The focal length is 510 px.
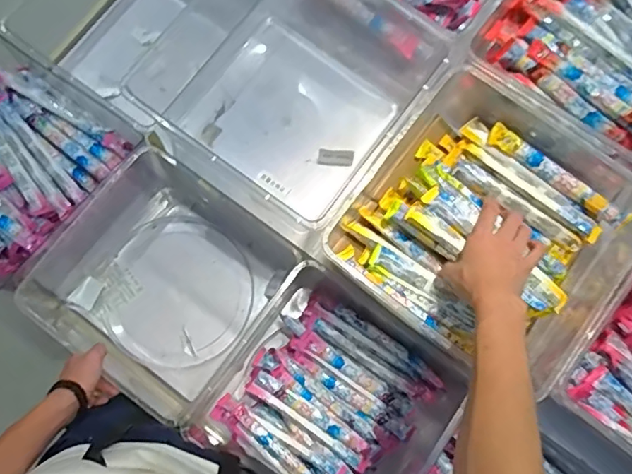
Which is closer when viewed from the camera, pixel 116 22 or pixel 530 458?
pixel 530 458

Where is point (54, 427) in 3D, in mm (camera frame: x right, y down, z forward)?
(-307, 223, 571)

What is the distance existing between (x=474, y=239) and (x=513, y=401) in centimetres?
23.8

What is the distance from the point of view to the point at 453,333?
654mm

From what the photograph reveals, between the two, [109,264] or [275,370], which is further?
[109,264]

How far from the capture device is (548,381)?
569 millimetres

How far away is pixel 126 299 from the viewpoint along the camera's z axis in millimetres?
831

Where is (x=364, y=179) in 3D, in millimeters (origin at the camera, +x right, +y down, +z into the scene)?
(54, -65, 604)

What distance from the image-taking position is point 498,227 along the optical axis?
0.640m

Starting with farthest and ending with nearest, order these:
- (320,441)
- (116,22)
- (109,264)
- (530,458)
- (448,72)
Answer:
(116,22) > (109,264) > (320,441) > (448,72) > (530,458)

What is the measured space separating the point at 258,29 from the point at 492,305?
545 millimetres

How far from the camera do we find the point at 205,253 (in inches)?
34.04

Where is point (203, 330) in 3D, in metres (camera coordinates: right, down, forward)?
(-0.189, 0.156, 0.830)

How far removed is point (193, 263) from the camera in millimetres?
860

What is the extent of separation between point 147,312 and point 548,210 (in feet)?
2.022

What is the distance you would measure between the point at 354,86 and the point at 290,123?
111 mm

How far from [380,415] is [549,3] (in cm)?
61.4

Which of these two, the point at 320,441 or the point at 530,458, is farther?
the point at 320,441

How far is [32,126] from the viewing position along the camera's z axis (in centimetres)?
75.9

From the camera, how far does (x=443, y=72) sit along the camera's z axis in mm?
645

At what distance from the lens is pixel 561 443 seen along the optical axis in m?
0.687

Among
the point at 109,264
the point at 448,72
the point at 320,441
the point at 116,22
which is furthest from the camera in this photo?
the point at 116,22

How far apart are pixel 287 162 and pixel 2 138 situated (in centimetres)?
43.5
